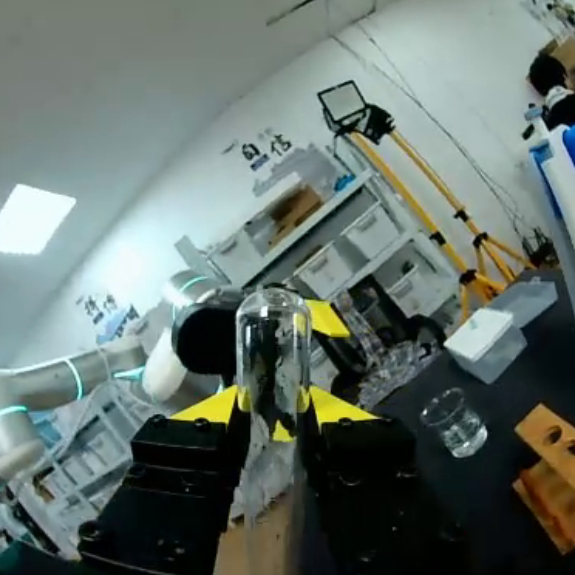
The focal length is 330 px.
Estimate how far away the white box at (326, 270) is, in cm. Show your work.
Physical span ≈ 23.6 cm
Opposite edges: (311, 287), (340, 257)
Apparent span = √((340 - 311)² + (287 - 257)²) = 42 px
Distance = focal length · physical span / apparent span = 330 · 23.6 / 42 = 185.4 cm
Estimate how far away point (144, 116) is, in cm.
192.5
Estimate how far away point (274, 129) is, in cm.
239.9
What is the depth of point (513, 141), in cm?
202.3
